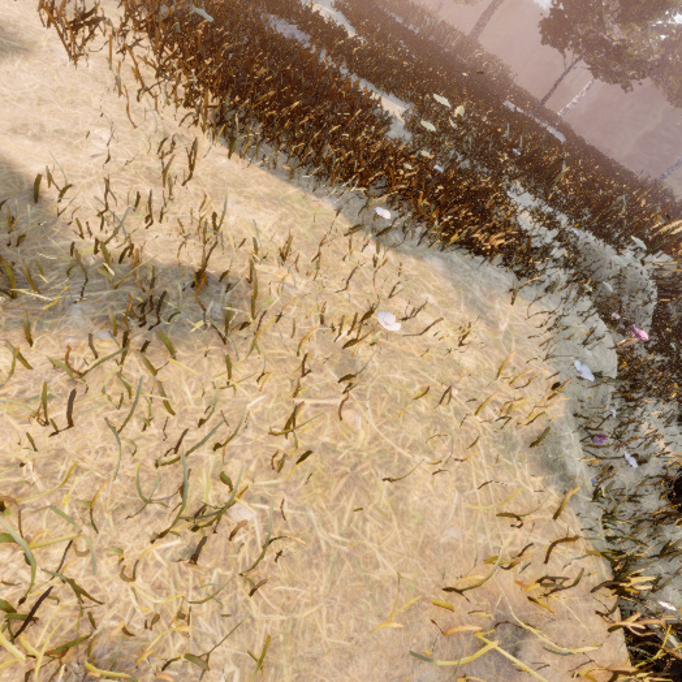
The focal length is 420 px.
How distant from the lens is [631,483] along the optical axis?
6086 mm

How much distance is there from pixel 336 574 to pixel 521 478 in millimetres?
1885

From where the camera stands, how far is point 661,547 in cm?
541

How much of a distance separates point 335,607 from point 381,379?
1.69m

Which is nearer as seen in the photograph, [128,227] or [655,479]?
[128,227]

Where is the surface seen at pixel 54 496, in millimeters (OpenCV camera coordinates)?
(-1471, 794, 2150)

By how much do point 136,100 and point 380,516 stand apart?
189 inches

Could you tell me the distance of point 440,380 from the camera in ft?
12.5

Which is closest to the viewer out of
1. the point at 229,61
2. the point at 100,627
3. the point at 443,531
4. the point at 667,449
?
the point at 100,627

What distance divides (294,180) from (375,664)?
4.57 metres

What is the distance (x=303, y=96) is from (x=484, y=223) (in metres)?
3.14

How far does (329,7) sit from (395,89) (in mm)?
7655

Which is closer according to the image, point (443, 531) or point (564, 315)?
point (443, 531)

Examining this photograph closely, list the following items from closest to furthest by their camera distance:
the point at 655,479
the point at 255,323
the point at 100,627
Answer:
the point at 100,627 → the point at 255,323 → the point at 655,479

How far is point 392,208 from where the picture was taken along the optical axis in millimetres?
5641

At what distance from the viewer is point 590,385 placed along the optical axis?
17.6ft

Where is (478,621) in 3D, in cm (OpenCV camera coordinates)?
(86, 174, 266)

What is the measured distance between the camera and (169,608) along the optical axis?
79.9 inches

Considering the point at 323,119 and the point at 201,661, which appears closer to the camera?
the point at 201,661

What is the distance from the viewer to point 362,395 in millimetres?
3330

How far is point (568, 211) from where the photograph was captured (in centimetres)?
1009

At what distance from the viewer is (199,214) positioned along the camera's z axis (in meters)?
3.68

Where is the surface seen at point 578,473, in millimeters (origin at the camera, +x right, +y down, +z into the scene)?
(2156, 1193, 3832)
